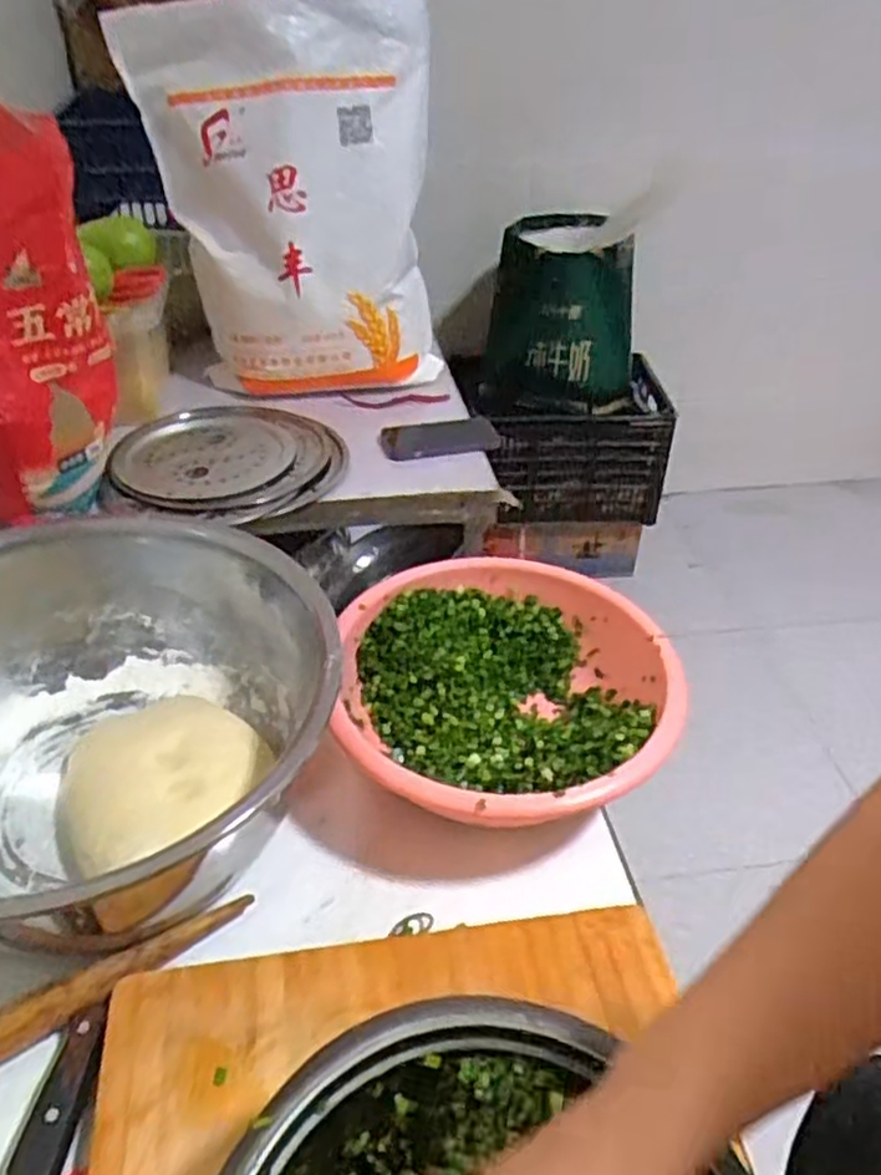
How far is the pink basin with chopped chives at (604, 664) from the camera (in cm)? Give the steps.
Endpoints: (332, 712), (689, 710)
Actual span ≈ 30.6 cm
Apparent span = √((689 - 332)² + (712 - 710)²) = 357 px
Focal length ≈ 850 px
Distance = focal length × actual span / apparent span = 850 × 30.6 / 357 = 72.9 cm
